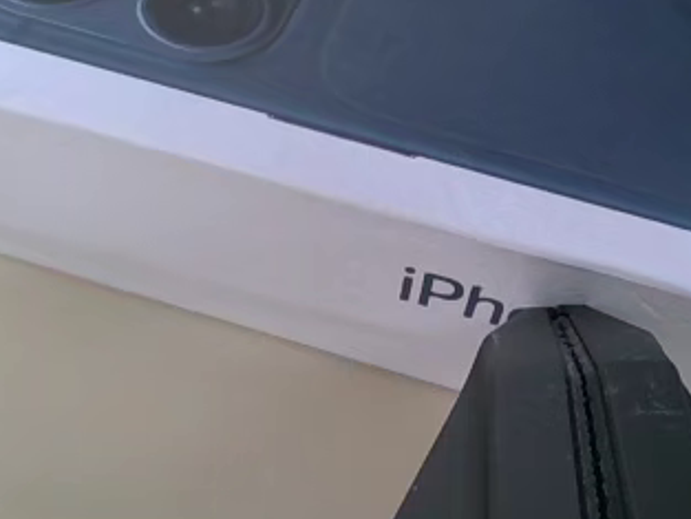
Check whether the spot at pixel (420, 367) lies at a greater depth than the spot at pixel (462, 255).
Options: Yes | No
Yes
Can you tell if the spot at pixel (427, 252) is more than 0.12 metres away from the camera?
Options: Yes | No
No
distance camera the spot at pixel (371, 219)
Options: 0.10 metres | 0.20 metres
0.10 metres
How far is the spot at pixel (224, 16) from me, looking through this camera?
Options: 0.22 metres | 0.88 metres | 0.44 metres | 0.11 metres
0.11 metres
